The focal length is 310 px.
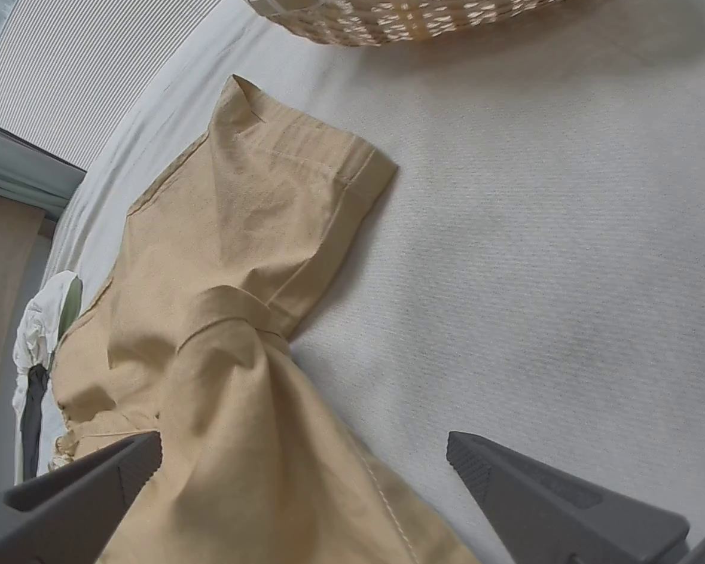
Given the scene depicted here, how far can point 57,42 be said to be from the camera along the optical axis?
0.594m

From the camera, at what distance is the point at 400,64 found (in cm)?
15.9

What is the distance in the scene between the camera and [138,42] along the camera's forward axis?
749 mm

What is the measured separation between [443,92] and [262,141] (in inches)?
5.01

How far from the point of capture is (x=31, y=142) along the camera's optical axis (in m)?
0.771

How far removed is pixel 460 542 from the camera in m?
0.078

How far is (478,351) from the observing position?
0.330 ft

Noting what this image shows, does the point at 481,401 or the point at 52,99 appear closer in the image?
the point at 481,401

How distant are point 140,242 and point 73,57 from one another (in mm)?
1144

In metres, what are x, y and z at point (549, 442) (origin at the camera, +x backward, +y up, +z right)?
(-0.081, -0.047, 0.061)

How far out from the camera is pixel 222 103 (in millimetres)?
223

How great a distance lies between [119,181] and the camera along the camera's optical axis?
17.69 inches

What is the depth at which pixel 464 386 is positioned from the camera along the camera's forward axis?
0.327 ft

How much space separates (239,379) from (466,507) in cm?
8.7

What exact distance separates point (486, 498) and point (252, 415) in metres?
0.074

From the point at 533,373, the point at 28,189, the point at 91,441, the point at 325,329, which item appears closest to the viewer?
the point at 533,373

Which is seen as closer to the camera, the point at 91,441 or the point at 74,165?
the point at 91,441

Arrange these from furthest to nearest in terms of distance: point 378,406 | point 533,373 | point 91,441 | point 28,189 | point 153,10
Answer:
point 28,189 > point 153,10 > point 91,441 > point 378,406 > point 533,373

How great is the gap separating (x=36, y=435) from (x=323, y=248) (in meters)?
0.551

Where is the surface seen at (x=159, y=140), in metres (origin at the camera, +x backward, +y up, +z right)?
(-0.381, 0.215, -0.282)

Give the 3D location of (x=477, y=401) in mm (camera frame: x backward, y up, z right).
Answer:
(-96, -38, 42)

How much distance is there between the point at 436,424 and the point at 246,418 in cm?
6.4

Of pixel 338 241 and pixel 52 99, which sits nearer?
pixel 338 241
